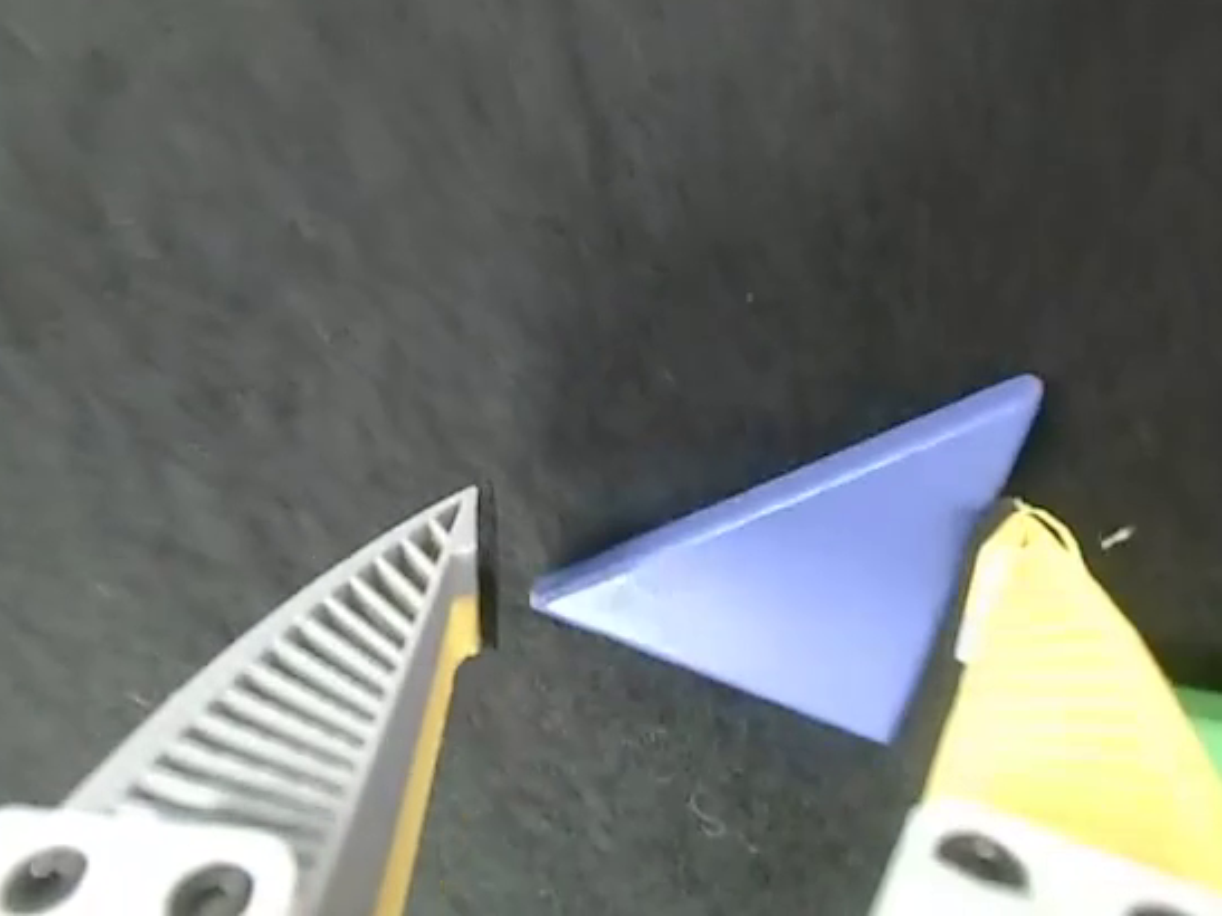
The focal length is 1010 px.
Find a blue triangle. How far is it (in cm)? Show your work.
Location: (800, 590)
Edge pixels: (780, 478), (889, 735)
Apparent size = √((889 − 780)² + (735 − 478)²) = 279 px
True size ≈ 3.6 cm
Depth = focal length × true size ÷ apparent size = 1010 × 3.6 ÷ 279 = 13.0 cm
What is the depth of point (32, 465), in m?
0.154
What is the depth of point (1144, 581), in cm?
12.0
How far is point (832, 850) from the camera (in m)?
0.134
